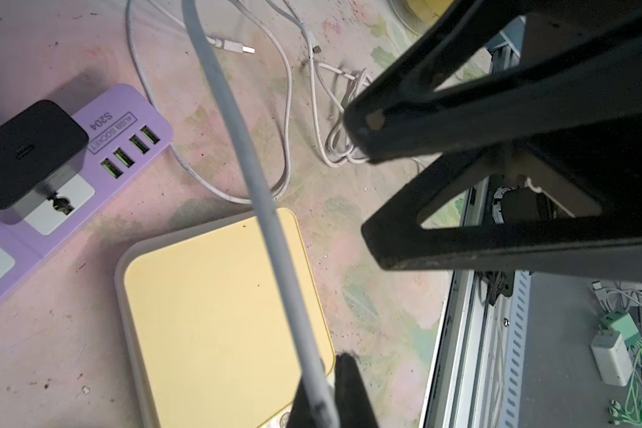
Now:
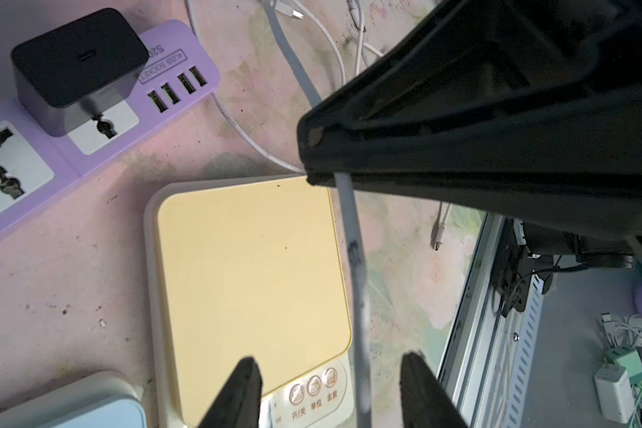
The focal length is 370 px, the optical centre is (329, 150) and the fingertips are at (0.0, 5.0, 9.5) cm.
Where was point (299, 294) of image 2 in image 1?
[277, 327]
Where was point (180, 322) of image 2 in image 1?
[159, 379]
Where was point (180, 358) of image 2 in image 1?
[163, 413]
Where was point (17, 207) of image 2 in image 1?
out of view
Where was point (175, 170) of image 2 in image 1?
[141, 227]
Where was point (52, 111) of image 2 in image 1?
out of view
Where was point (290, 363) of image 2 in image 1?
[276, 395]
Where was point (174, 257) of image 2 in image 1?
[144, 317]
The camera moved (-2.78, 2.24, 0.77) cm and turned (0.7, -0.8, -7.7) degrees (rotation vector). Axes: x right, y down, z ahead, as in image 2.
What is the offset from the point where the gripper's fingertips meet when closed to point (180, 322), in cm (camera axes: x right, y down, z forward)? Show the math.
Match in image 1: (159, 379)
Lens distortion: small
Without the rotation = (159, 379) rotated by (-0.7, 0.8, 7.7) degrees = (135, 359)
Parallax in x = 135 - 180 = -45 px
Pixels from centre = 135 - 329 = -194 px
Depth = (focal length * move right - pixels from centre * move ahead) / parallax = (370 * (-2.78) - (-194) * 0.77) / (-45) = (-1028.6 - (-149.38)) / (-45) = -879.22 / (-45) = 19.5 cm
Right of the camera ≈ -7.9 cm
Down from the camera ≈ 8.5 cm
From the fingertips = (right, down, depth) - fingertips = (-7.9, 8.5, 19.5) - (0.0, 5.0, 9.5) = (-7.9, 3.5, 10.0) cm
Between the fingers? no
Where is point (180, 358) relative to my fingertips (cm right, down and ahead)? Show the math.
Match in image 1: (163, 413)
Lens distortion: small
Without the rotation = (163, 413) rotated by (-0.7, 0.8, 7.7) degrees = (134, 394)
Parallax in x = 134 - 180 = -46 px
Pixels from centre = 134 - 329 = -195 px
Depth = (focal length * move right - pixels from centre * move ahead) / parallax = (370 * (-2.78) - (-195) * 0.77) / (-46) = (-1028.6 - (-150.15)) / (-46) = -878.45 / (-46) = 19.1 cm
Right of the camera ≈ -7.7 cm
Down from the camera ≈ 10.0 cm
From the fingertips = (right, down, depth) - fingertips = (-7.7, 10.0, 19.1) - (0.0, 5.0, 9.5) = (-7.7, 5.0, 9.6) cm
Between the fingers? no
